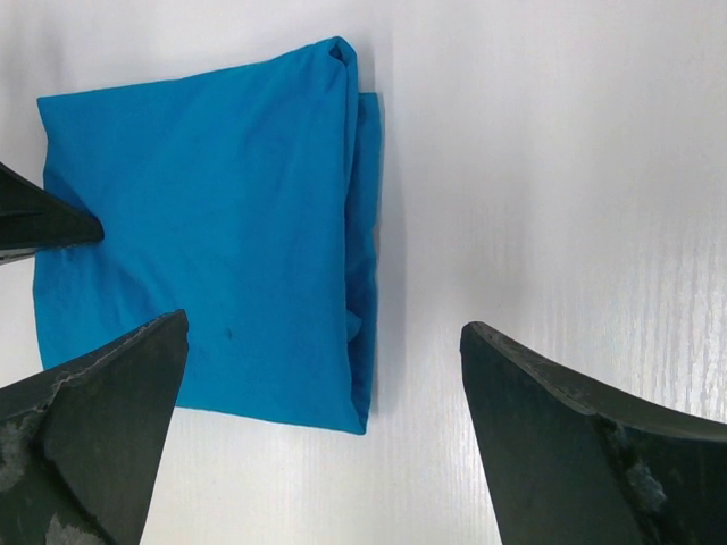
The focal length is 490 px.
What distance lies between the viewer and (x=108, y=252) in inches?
12.72

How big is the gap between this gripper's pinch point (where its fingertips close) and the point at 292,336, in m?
0.114

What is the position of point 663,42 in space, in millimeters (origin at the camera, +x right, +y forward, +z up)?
(133, 226, 102)

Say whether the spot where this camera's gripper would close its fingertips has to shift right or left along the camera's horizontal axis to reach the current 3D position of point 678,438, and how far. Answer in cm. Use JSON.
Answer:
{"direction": "right", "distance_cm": 5.1}

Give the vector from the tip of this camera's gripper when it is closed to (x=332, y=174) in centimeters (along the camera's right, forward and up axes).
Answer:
(-0.3, 9.6, 6.6)

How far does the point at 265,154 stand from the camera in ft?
0.888

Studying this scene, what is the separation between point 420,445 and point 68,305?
0.806ft

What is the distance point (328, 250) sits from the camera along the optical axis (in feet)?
0.798

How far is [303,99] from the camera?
255mm

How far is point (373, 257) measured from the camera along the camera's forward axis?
268mm

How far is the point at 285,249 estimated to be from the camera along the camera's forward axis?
25.4cm

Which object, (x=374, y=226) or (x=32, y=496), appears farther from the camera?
(x=374, y=226)

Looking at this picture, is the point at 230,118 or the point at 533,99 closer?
the point at 533,99

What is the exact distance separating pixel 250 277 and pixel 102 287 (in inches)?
4.90

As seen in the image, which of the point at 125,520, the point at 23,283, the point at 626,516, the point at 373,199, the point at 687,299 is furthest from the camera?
the point at 23,283

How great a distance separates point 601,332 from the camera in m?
0.235

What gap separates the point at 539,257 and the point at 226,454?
22.3cm

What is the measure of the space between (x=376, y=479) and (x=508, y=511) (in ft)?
0.574

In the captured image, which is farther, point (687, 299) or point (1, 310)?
point (1, 310)

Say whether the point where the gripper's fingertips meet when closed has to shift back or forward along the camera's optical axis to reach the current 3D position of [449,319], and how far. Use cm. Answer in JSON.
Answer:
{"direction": "forward", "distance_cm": 11.1}

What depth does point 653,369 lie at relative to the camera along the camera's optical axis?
22.8 centimetres

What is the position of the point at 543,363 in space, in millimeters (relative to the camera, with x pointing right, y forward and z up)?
(39, 109, -20)

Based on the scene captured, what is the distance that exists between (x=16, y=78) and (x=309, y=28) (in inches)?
10.65

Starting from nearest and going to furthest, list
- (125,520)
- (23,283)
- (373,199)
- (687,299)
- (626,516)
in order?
(626,516) < (125,520) < (687,299) < (373,199) < (23,283)

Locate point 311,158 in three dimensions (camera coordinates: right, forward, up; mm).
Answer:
(-27, 250, 58)

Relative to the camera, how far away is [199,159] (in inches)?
11.48

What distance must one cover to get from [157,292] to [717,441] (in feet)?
0.969
